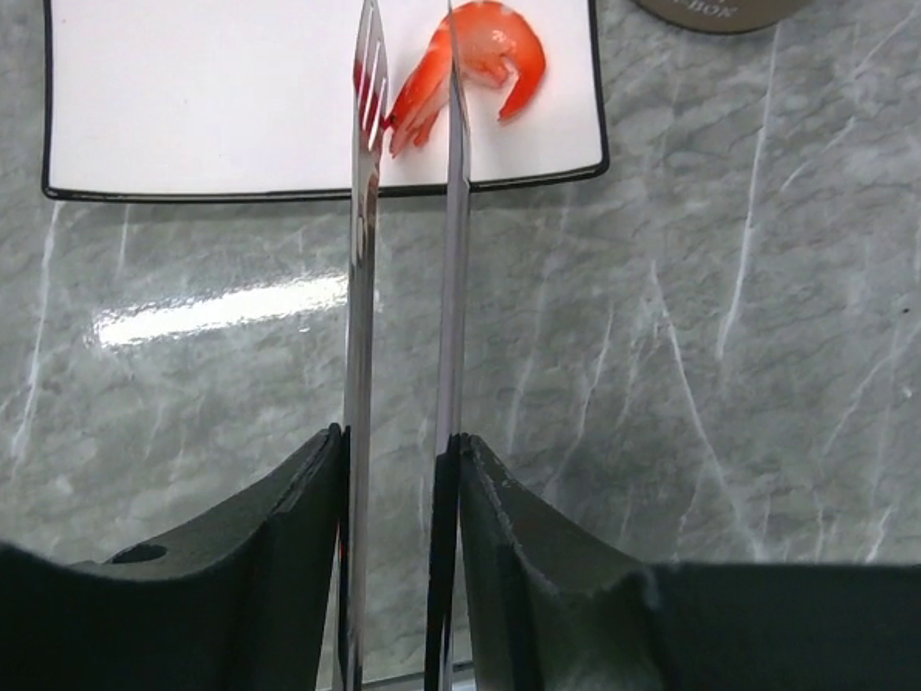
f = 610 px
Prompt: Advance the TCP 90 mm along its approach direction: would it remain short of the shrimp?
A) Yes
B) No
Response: A

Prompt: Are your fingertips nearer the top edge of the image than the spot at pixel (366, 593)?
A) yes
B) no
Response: A

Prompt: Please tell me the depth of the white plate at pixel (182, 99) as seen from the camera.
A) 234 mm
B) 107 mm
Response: A

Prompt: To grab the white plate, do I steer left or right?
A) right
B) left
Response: B

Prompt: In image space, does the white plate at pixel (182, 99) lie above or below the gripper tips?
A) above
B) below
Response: A

